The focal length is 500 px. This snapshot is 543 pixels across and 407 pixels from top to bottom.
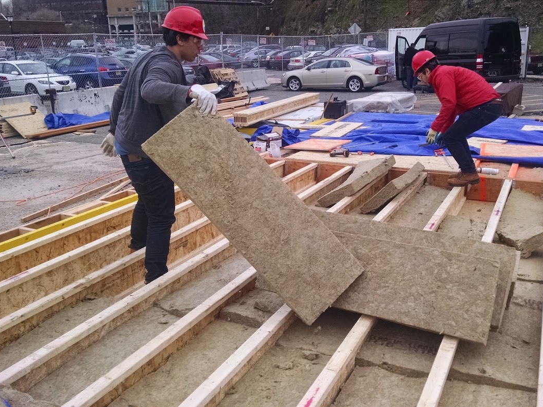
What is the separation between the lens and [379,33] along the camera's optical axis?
25172 mm

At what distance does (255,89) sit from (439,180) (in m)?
14.5

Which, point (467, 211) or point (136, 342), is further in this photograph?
point (467, 211)

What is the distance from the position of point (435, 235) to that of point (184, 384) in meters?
1.72

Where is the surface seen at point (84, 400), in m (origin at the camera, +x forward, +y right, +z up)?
(1.98, -0.73, -0.77)

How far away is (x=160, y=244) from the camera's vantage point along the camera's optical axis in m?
3.16

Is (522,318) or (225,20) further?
(225,20)

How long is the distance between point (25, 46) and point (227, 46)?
7.78 m

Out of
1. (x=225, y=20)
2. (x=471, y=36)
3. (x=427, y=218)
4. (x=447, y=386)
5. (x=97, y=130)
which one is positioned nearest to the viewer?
(x=447, y=386)

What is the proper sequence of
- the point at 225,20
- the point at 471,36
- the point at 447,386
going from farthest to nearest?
the point at 225,20 → the point at 471,36 → the point at 447,386

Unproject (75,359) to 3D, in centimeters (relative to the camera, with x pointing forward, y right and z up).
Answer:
(254, -98, -78)

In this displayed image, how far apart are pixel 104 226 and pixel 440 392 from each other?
9.91ft

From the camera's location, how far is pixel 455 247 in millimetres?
2989

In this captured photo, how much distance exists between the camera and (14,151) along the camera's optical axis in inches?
390

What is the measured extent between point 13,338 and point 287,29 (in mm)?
44565

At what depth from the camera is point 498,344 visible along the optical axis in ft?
8.30

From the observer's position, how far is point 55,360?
7.97ft

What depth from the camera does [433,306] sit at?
2.53 metres

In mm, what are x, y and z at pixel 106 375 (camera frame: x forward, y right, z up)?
(2146, -700, -732)

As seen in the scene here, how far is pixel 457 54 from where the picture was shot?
14.8 metres

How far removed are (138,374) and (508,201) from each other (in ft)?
12.7

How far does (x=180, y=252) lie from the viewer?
3973 millimetres

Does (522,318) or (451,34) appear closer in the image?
(522,318)
